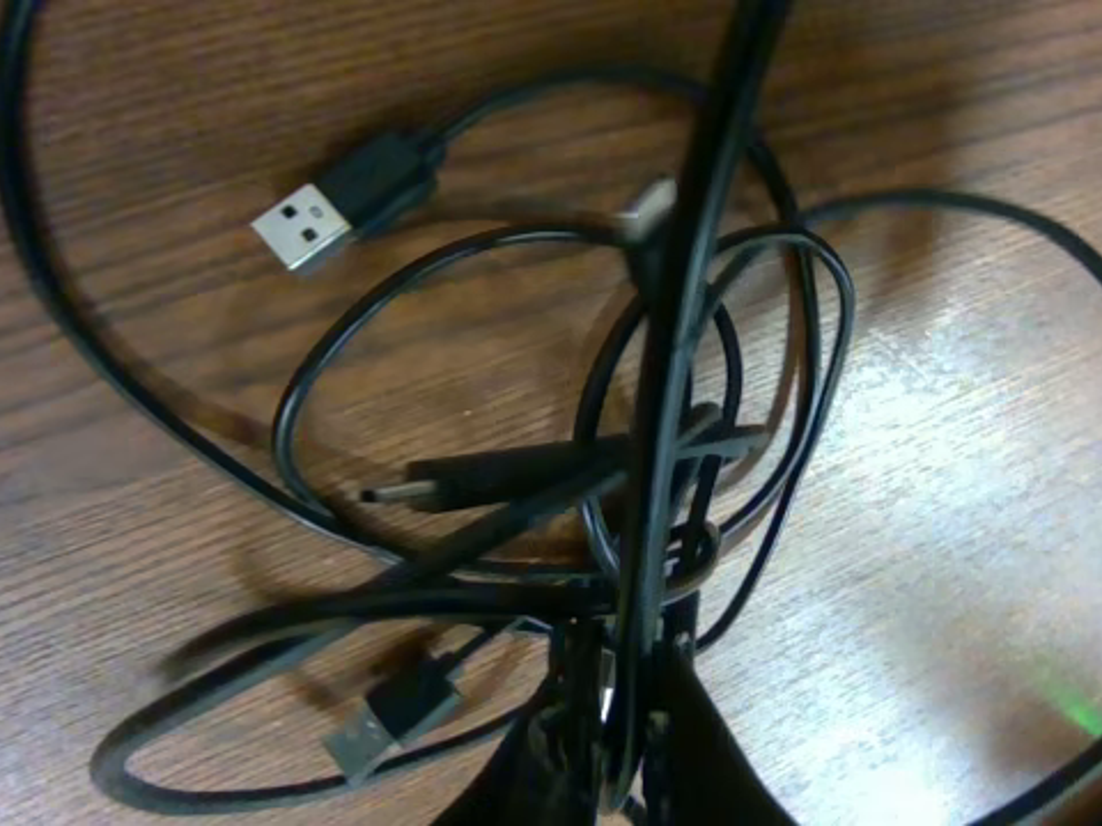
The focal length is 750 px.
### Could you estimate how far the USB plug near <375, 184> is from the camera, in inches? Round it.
5

